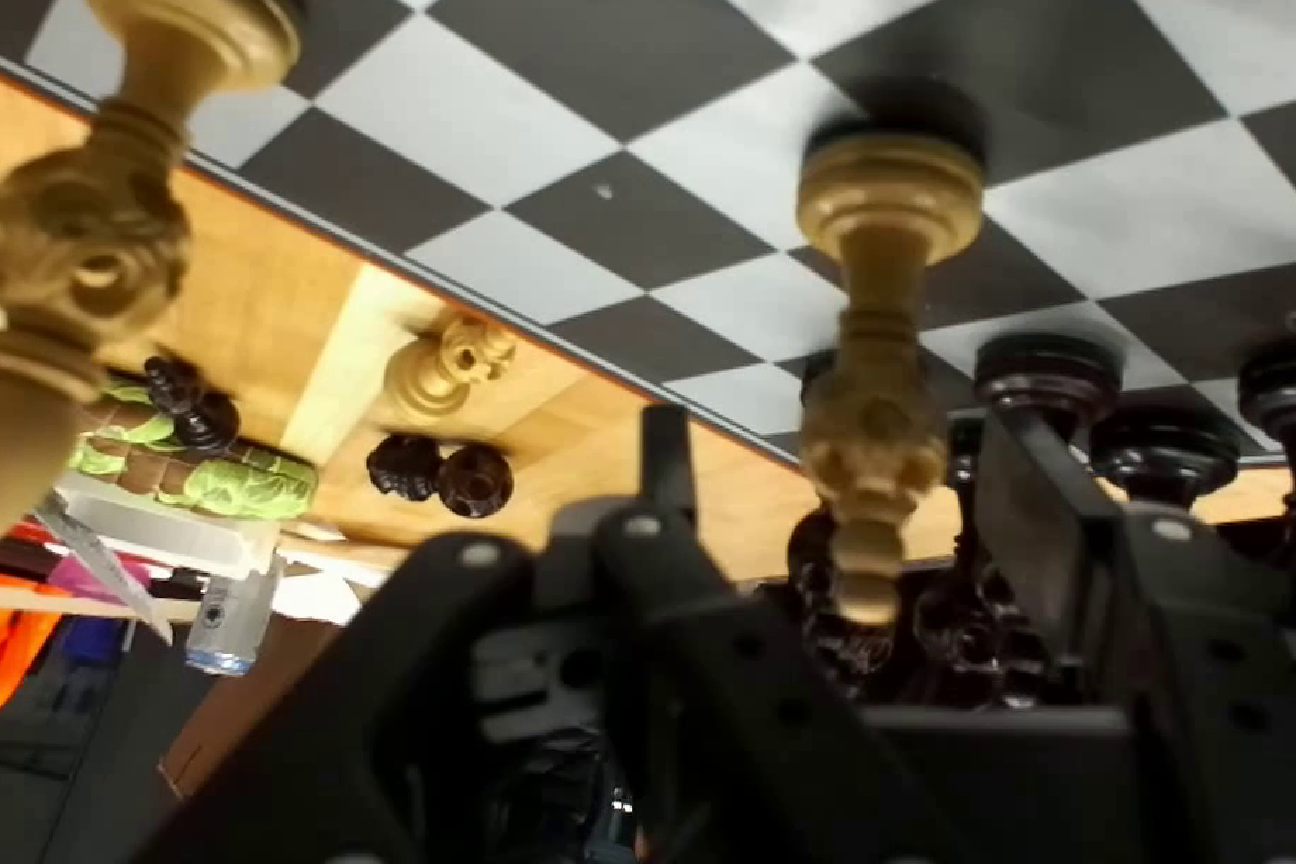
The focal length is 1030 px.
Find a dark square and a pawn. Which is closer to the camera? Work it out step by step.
Dark square: pixel (581, 7), depth ≈ 14.1 cm
Pawn: pixel (476, 481), depth ≈ 44.7 cm
Compare the depths: 14.1 < 44.7
Closer: dark square
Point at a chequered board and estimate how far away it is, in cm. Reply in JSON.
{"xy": [1226, 38], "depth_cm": 12.3}
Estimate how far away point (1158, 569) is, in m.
0.115
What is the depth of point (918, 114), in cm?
14.8
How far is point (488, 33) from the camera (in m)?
0.151
